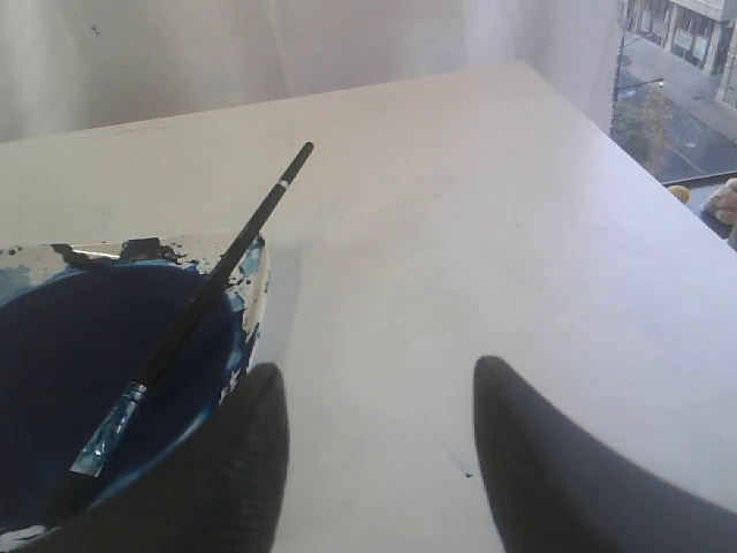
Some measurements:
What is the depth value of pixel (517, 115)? 58.0 cm
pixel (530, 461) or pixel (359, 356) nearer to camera pixel (530, 461)
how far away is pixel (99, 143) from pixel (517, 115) 46.8 cm
